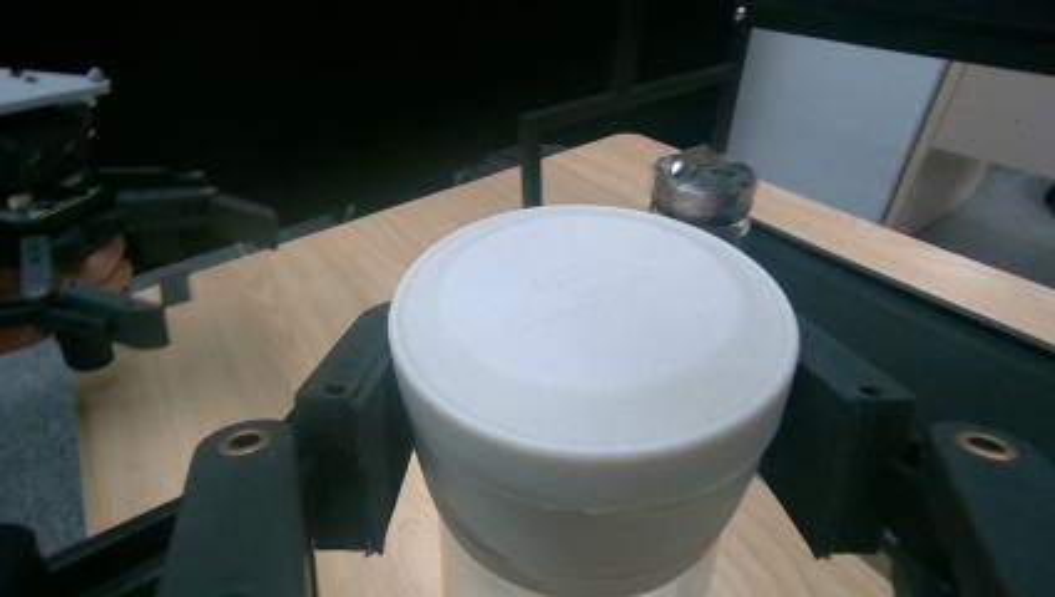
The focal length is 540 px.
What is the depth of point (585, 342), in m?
0.07
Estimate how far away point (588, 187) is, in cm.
57.8
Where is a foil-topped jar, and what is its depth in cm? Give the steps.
Position in the image: (705, 185)
Opposite edges: (655, 168), (750, 206)
Apparent size = √((750 − 655)² + (206 − 168)²) = 102 px
True size ≈ 5.5 cm
Depth = focal length × true size / apparent size = 540 × 5.5 / 102 = 29.1 cm
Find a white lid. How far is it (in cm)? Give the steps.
Position in the image: (595, 332)
Opposite edges: (396, 358), (794, 358)
Apparent size = 794 − 396 = 398 px
True size ≈ 5.0 cm
Depth = focal length × true size / apparent size = 540 × 5.0 / 398 = 6.8 cm
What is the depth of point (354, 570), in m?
0.27
